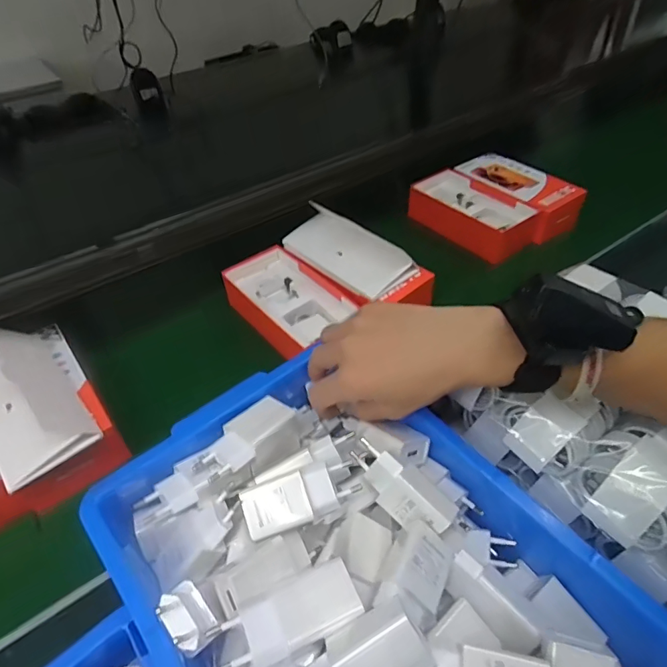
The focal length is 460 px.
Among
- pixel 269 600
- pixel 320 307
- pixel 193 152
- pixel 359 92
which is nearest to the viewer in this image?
pixel 269 600

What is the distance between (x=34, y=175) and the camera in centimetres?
103.2

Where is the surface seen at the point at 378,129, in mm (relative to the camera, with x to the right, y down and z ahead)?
(150, -675, 1534)

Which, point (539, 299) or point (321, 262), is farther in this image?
point (321, 262)

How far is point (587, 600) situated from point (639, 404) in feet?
0.478

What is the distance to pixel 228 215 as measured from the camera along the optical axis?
2.353 feet

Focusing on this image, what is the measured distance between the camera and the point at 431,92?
1.398 m

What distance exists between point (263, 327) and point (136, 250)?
0.289 metres

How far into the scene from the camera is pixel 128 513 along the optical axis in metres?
0.341

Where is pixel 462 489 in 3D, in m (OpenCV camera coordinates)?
(0.099, 0.120, 0.356)

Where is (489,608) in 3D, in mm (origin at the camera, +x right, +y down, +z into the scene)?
(100, 177, 299)

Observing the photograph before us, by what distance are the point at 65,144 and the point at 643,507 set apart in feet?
3.983

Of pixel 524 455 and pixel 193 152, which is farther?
pixel 193 152

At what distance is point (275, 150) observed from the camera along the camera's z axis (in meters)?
1.028

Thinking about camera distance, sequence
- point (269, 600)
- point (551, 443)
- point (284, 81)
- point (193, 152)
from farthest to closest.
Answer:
point (193, 152)
point (284, 81)
point (551, 443)
point (269, 600)

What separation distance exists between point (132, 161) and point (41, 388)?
0.803 meters

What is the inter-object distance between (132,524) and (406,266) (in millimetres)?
370

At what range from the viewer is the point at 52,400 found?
431 mm

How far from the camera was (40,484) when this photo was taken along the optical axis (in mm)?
419

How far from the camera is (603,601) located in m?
0.297

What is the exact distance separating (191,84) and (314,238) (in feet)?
2.246

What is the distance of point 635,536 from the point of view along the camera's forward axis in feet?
1.017

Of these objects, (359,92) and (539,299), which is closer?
(539,299)
